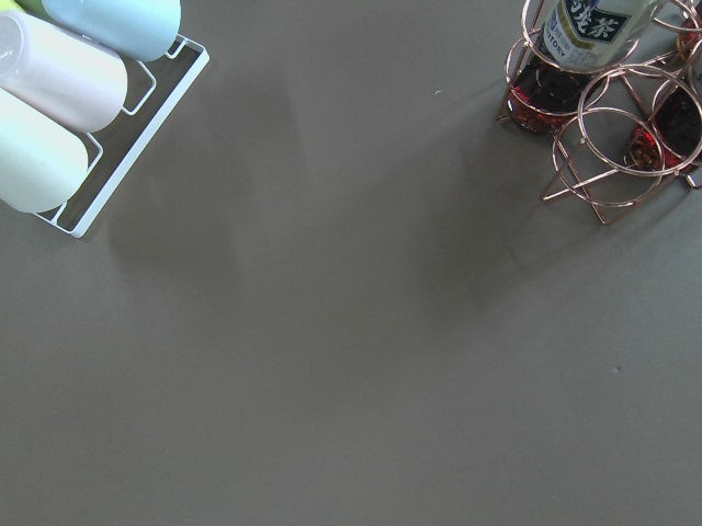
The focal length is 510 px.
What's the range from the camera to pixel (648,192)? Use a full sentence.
The z-distance from the camera to pixel (648,192) is 17 in.
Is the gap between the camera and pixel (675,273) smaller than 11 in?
nope
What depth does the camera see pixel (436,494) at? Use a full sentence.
From the look of it, pixel (436,494) is 16 in from the camera.
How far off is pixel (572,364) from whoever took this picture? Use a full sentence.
Pixel (572,364) lies at roughly 16 in from the camera.
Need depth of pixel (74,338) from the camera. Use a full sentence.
The distance between the lens and pixel (74,338) is 18 in.
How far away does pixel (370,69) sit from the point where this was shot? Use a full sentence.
In this image, the depth of pixel (370,69) is roughly 20 in.
